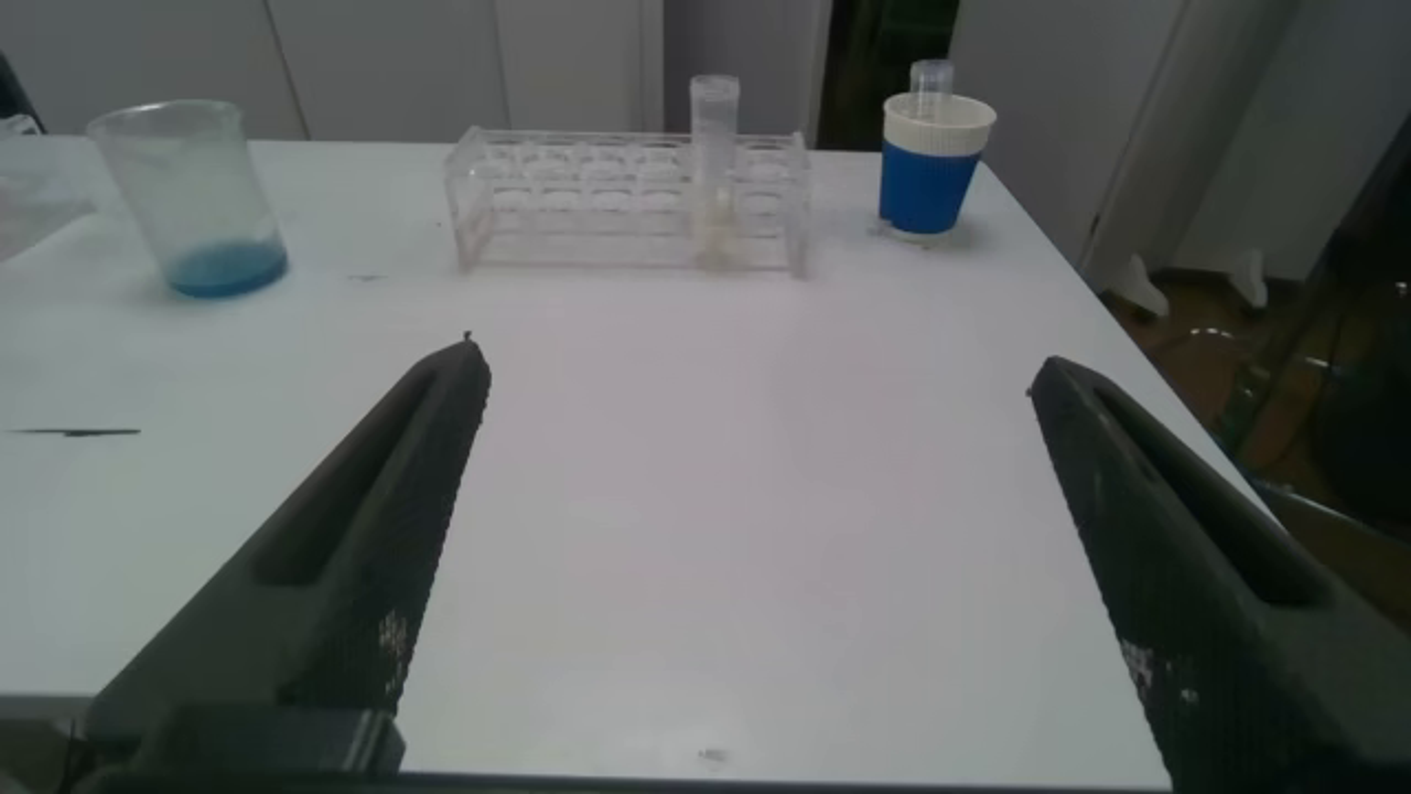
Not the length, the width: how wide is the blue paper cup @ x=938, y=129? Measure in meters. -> 0.063 m.
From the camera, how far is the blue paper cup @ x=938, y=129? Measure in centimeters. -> 48.0 cm.
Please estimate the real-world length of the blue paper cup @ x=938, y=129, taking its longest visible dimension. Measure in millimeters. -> 98 mm.
